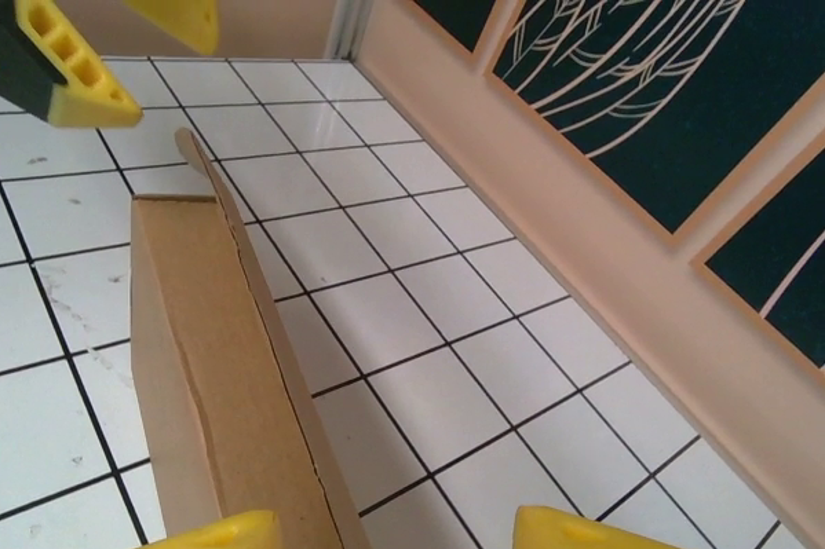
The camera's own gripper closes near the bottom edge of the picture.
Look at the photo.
Horizontally, the cardboard at pixel column 238, row 443 is offset from the gripper to the left.
Judging by eye, the cardboard at pixel column 238, row 443 is 9 inches from the camera.
